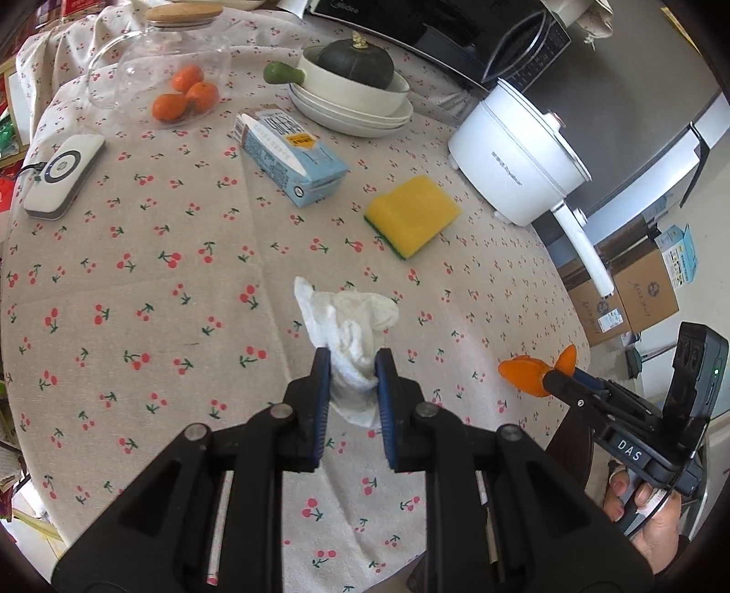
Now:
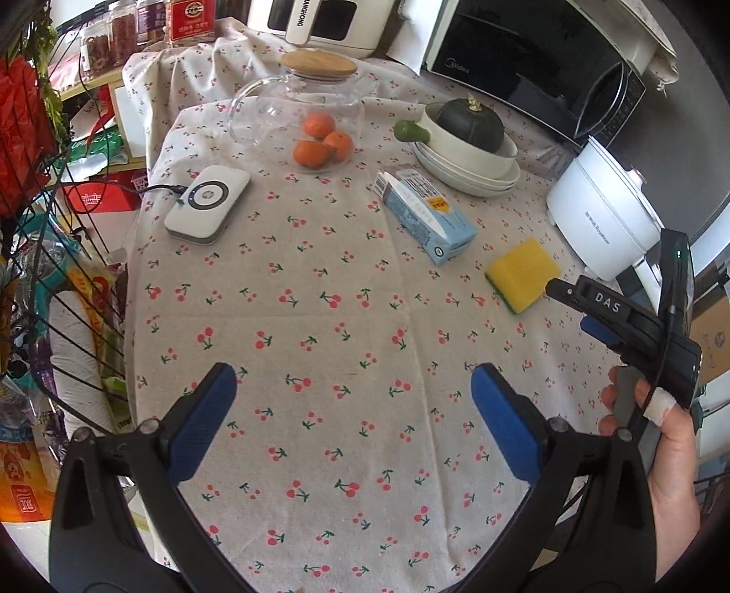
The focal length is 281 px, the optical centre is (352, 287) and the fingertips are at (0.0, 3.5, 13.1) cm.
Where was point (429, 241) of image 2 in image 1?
[288, 181]
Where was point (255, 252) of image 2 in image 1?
[99, 218]
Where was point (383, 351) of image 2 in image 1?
[229, 312]
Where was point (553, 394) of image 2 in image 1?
[463, 350]
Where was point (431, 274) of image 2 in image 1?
[293, 220]
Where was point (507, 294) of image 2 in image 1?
[391, 236]
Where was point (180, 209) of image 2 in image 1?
[37, 186]
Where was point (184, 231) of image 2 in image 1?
[37, 208]
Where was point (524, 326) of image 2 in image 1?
[417, 272]
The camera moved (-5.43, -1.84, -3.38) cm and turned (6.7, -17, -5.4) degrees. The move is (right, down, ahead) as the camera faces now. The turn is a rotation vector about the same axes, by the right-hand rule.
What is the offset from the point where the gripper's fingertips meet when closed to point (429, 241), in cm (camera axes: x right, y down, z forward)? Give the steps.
Match in image 1: (288, 181)
Lens distortion: too large to triangulate
Depth by eye ~ 26.7 cm
Right of the camera ~ 7.5 cm
Down from the camera ~ -4.5 cm
Offset = (right, down, depth) - fingertips = (7.5, -4.5, 26.7) - (0.0, 3.5, 13.1) = (7.5, -8.0, 13.6) cm
If I closed now, would that point be between the fingertips? no
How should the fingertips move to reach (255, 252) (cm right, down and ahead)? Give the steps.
Match in image 1: (99, 218)
Lens distortion: too large to triangulate
Depth by eye ~ 23.5 cm
Right of the camera ~ -8.6 cm
Down from the camera ~ -3.1 cm
Offset = (right, down, depth) - fingertips = (-8.6, -3.1, 23.5) - (0.0, 3.5, 13.1) = (-8.6, -6.6, 10.4) cm
If I closed now, would that point be between the fingertips? no
